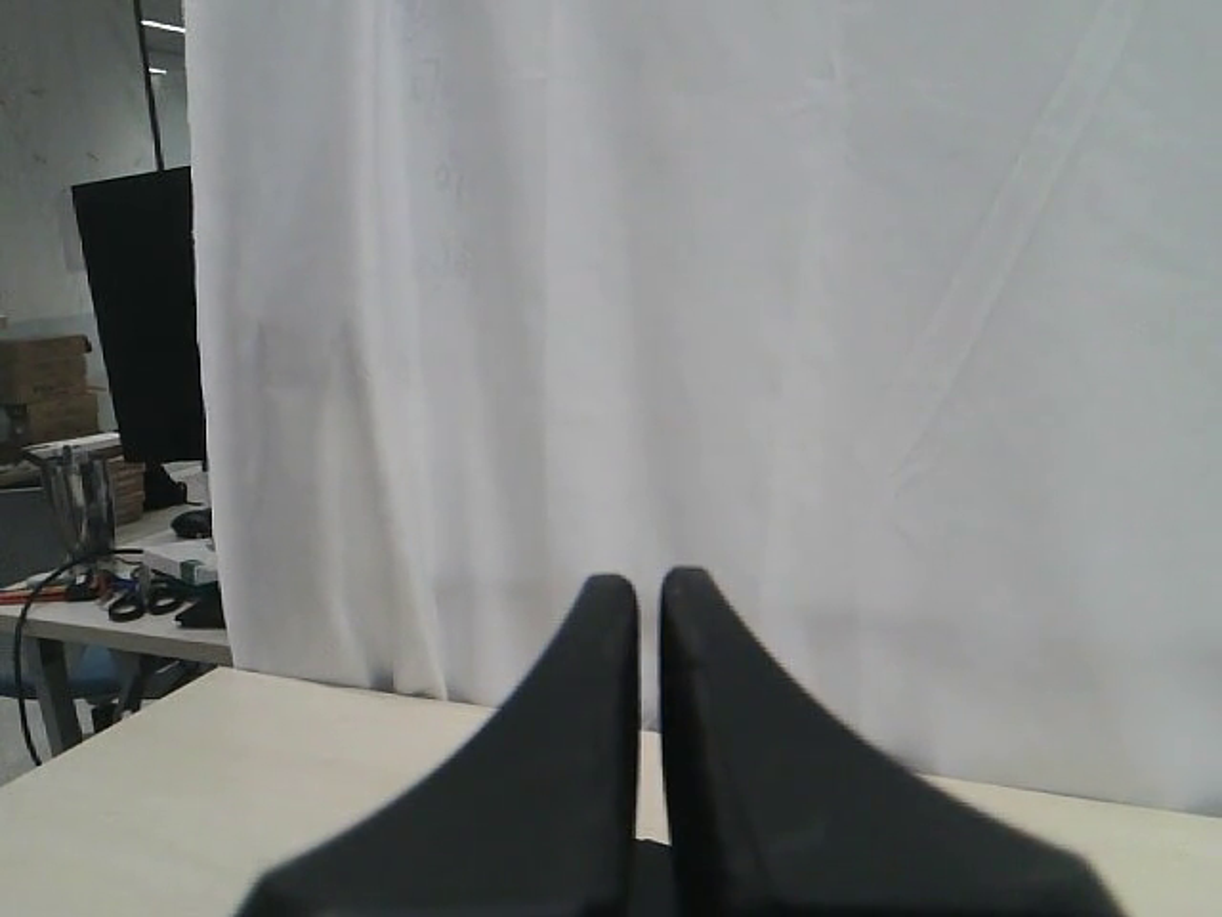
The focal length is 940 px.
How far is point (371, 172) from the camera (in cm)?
85.6
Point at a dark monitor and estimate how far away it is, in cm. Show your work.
Location: (140, 308)
Endpoints: (130, 176), (173, 460)
Size in the image = sqrt((173 - 130)^2 + (460 - 176)^2) = 287 px
Real size: about 41.8 cm
Depth = focal length * real size / size in the image = 940 * 41.8 / 287 = 136.9 cm
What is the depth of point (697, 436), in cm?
79.0
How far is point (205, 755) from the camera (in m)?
0.843
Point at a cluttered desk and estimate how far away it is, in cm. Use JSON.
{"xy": [134, 583], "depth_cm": 128.4}
